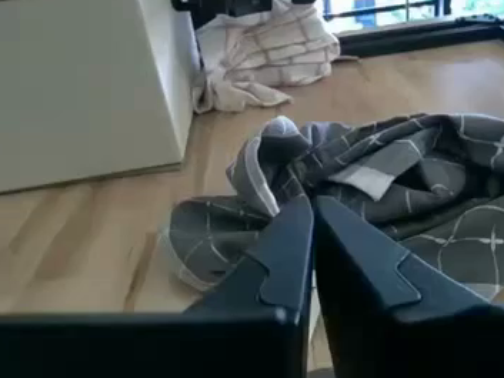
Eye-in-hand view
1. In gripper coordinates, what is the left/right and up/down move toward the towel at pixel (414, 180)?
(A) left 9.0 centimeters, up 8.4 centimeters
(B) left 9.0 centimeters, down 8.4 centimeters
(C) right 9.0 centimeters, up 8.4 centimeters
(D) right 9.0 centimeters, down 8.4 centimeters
D
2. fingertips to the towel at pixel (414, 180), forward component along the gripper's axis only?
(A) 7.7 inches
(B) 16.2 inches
A
